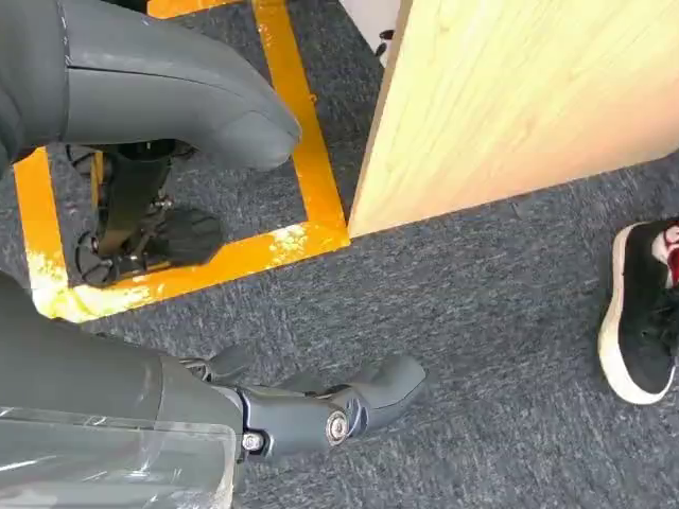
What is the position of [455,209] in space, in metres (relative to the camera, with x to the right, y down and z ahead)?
(0.194, -0.076, 0.795)

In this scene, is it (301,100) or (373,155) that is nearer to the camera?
(373,155)

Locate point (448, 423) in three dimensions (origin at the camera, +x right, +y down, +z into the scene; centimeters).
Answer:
(16.5, 26.1, 71.8)

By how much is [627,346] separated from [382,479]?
41.3 centimetres

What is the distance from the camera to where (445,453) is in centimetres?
70.6

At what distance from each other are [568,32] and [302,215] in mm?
486

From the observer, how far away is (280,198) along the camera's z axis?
30.95 inches

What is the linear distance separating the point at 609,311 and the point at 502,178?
27.2cm

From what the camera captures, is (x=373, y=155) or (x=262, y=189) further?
(x=262, y=189)

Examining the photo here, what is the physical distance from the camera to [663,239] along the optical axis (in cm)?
71.8

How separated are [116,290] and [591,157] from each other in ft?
2.561

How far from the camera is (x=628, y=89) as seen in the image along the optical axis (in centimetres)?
52.1

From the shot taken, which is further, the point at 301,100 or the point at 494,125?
the point at 301,100

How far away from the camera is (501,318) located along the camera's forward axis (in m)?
0.768

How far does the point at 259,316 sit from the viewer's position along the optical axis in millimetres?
731

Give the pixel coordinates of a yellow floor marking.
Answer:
(218, 267)

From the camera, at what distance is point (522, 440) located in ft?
2.370

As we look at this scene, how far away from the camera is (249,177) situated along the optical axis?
79.1 cm
